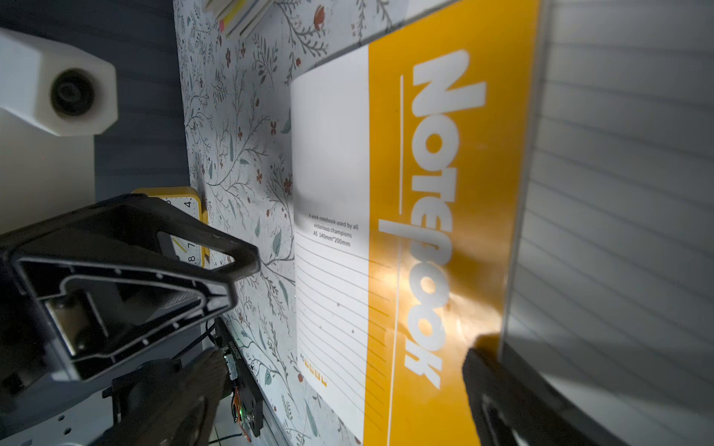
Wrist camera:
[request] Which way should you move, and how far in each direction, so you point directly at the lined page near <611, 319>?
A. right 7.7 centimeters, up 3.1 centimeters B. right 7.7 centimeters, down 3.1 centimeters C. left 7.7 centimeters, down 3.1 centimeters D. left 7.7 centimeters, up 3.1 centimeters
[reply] A
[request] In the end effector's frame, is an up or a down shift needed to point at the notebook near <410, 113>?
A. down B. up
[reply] B
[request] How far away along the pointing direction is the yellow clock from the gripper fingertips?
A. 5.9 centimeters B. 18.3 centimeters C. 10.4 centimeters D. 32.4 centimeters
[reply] D
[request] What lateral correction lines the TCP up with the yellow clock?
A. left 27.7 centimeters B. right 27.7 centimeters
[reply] A
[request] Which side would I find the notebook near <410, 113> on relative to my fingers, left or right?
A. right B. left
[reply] A
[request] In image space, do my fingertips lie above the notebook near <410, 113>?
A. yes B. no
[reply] B
